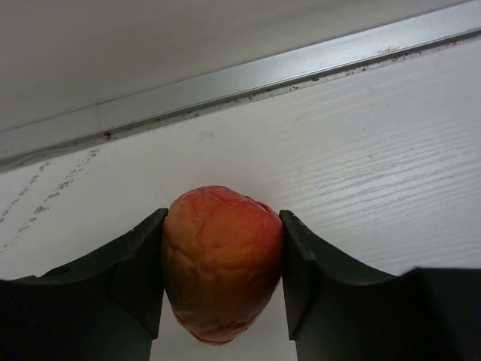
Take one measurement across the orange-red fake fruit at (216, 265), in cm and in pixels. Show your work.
Actual size ≈ 4.9 cm
Opposite edges: (162, 262), (281, 269)
Size in the image = √((281 − 162)² + (269 − 262)²) = 119 px
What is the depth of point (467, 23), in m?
0.177
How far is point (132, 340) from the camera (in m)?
0.092
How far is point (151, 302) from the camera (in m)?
0.111
